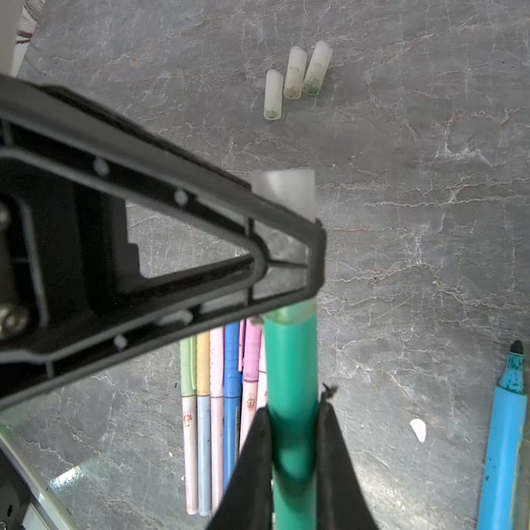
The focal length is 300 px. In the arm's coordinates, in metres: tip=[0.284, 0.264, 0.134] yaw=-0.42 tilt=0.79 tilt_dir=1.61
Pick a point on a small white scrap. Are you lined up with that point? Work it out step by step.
Small white scrap: at (418, 429)
Where the gripper would land if lowered straight down: (289, 426)
Gap right in the picture: about 0.030 m
Gap up in the picture: about -0.031 m
Picture right, in the arm's axes = (cos(yaw), sin(yaw)) = (cos(-0.42), sin(-0.42)) = (0.913, -0.408)
Picture up, in the arm's axes = (-sin(yaw), cos(yaw)) = (0.408, 0.913)
Move = gap right * picture right + gap up * picture up = 0.030 * (0.913, -0.408) + (-0.031) * (0.408, 0.913) = (0.015, -0.041) m
Target = tip + move = (0.284, 0.264) + (0.015, -0.041) = (0.299, 0.223) m
Length of the move = sqrt(0.015^2 + (-0.041)^2) = 0.044 m
Lined up (within 0.02 m)? 0.044 >= 0.02, so no
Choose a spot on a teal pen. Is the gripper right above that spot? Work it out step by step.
Teal pen: at (291, 357)
Where the gripper would land if lowered straight down: (289, 426)
Gap right in the picture: about 0.008 m
Gap up in the picture: about 0.020 m
Picture right, in the arm's axes = (cos(yaw), sin(yaw)) = (cos(-0.42), sin(-0.42)) = (0.913, -0.408)
Picture up, in the arm's axes = (-sin(yaw), cos(yaw)) = (0.408, 0.913)
Move = gap right * picture right + gap up * picture up = 0.008 * (0.913, -0.408) + 0.020 * (0.408, 0.913) = (0.015, 0.015) m
Target = tip + move = (0.284, 0.264) + (0.015, 0.015) = (0.299, 0.279) m
Length of the move = sqrt(0.015^2 + 0.015^2) = 0.021 m
Lined up (within 0.02 m)? 0.021 >= 0.02, so no
